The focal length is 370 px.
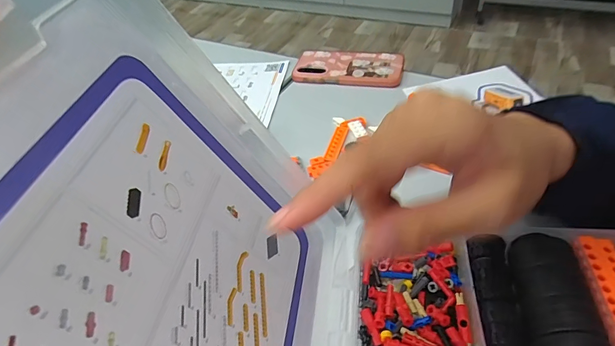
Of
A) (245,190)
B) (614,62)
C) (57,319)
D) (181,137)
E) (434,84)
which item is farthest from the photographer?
(614,62)

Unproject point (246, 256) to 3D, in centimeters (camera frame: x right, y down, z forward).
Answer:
(-3.2, 4.4, 19.9)

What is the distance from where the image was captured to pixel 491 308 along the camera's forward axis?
0.241m

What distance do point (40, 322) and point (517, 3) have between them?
2456 mm

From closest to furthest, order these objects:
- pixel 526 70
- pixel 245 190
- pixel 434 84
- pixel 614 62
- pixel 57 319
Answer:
pixel 57 319, pixel 245 190, pixel 434 84, pixel 614 62, pixel 526 70

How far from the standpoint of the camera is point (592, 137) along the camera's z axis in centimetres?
22.2

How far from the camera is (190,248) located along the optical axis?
17.0cm

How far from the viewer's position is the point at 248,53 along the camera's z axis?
2.225 feet

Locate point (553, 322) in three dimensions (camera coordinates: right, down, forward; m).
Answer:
(0.147, 0.089, 0.220)

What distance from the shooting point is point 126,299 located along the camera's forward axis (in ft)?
0.450

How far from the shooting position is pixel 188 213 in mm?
174

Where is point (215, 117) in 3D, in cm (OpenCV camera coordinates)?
(-5.2, -3.2, 21.4)

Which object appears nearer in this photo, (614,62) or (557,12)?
(614,62)

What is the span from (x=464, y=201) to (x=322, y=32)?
204.8cm

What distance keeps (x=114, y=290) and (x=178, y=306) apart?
29 mm

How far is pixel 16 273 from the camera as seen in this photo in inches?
4.41

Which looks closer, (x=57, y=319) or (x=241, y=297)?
(x=57, y=319)

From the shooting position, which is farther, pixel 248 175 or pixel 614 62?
pixel 614 62

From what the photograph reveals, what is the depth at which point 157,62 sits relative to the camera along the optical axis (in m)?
0.186

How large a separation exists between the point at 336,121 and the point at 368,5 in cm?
167.3

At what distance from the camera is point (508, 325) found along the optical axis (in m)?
0.233

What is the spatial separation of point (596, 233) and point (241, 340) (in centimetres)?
25.4
